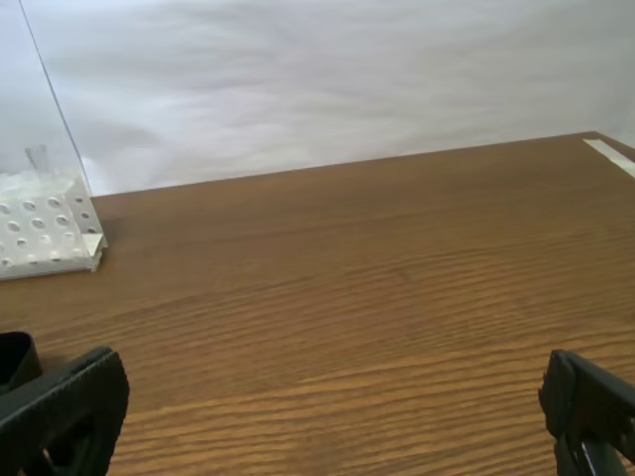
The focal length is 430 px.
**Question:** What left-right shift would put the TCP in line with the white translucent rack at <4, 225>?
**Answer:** left by 0.334 m

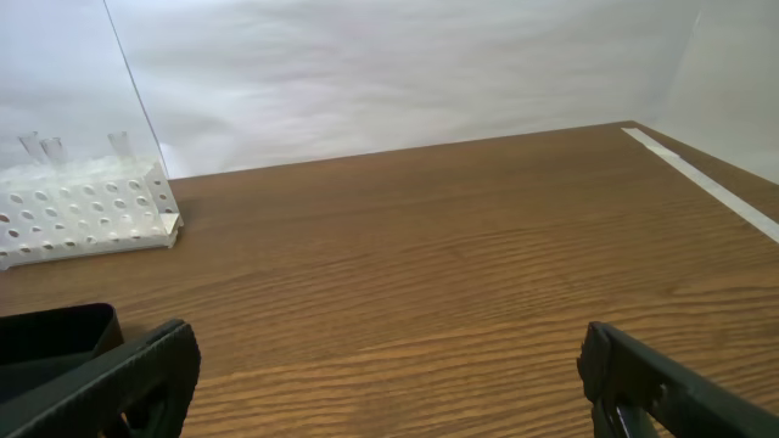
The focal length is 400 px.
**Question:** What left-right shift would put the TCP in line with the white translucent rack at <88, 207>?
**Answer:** left by 0.333 m

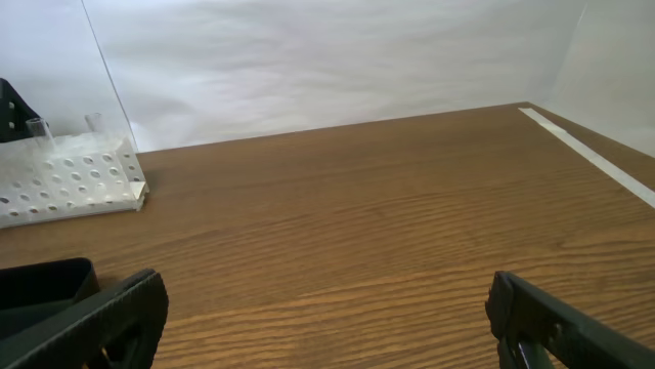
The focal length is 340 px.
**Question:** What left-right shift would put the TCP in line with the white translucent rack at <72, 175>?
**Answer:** left by 0.334 m

